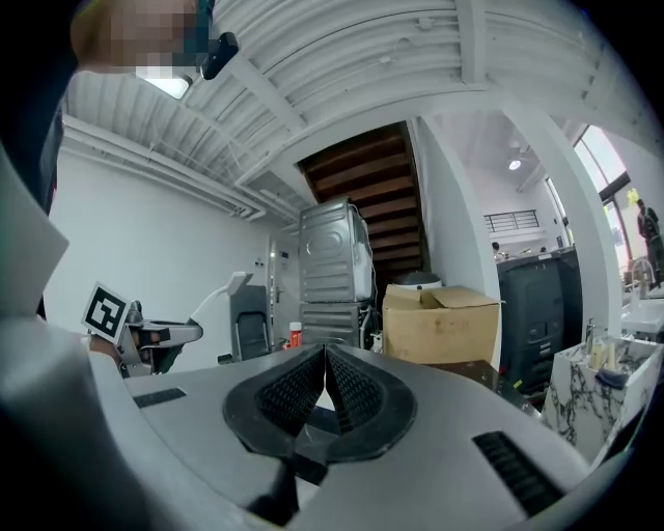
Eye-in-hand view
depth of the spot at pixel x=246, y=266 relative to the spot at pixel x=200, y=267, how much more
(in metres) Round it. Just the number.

0.6

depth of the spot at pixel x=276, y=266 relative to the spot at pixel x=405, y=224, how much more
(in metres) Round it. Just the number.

0.8

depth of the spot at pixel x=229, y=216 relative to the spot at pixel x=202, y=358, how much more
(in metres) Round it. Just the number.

0.7

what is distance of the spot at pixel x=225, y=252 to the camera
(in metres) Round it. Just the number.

2.0

